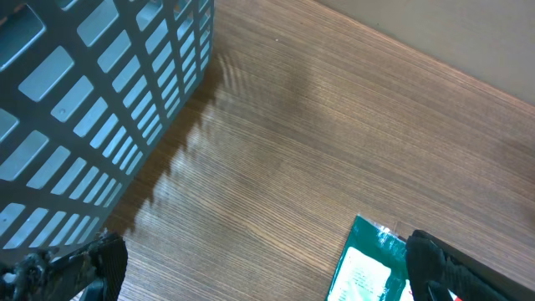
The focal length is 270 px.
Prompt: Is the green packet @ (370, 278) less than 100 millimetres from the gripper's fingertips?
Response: no

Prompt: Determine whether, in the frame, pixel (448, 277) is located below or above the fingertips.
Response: below

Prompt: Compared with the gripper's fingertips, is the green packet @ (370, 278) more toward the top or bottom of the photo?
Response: bottom

